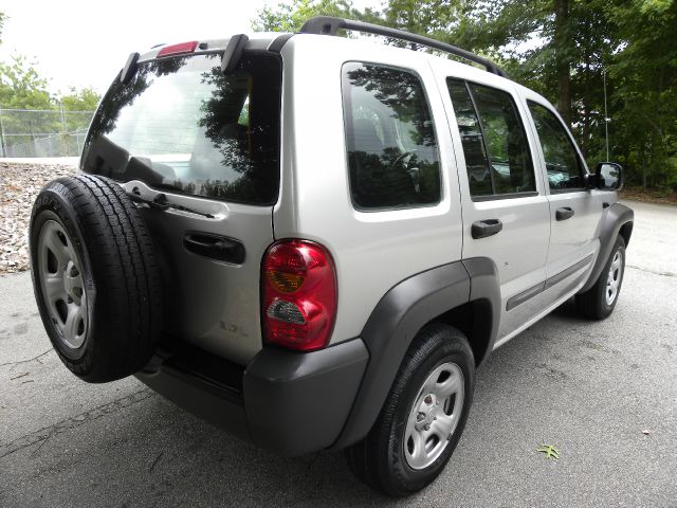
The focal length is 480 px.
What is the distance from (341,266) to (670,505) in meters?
1.81

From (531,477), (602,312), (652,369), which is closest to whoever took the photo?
(531,477)

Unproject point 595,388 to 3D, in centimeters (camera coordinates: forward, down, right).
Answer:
(300, 85, 161)

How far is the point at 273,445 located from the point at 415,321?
0.67 meters

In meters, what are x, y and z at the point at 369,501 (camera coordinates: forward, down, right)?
(2.06, 1.07, 0.13)

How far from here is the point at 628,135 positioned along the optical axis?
12797 millimetres

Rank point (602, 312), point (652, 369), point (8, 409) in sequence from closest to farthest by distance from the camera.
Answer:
1. point (8, 409)
2. point (652, 369)
3. point (602, 312)

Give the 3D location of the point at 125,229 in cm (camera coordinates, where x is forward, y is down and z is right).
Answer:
(170, -9, -76)

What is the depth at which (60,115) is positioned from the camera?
64.4 ft

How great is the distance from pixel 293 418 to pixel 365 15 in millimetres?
21153

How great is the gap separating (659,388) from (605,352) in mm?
528

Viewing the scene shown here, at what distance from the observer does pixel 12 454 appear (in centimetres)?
233

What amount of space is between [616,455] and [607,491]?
0.30 m

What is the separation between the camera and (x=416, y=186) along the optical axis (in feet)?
6.34

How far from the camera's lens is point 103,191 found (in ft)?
5.71

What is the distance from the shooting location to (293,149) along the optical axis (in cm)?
155

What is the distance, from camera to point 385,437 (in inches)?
72.9

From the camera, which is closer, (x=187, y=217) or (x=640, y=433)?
(x=187, y=217)

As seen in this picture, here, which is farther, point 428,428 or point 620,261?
point 620,261

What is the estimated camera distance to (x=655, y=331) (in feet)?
12.8

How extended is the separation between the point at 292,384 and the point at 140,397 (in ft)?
5.67

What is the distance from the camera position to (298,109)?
157 cm

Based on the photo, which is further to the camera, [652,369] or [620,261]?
[620,261]
